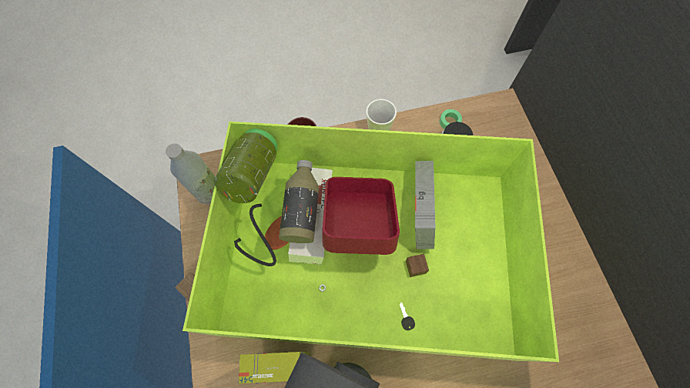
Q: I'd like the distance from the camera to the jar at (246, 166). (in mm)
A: 713 millimeters.
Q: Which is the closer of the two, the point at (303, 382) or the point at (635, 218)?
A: The point at (303, 382).
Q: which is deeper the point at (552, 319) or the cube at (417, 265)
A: The cube at (417, 265).
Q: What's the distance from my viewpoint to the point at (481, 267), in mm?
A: 839 millimeters.
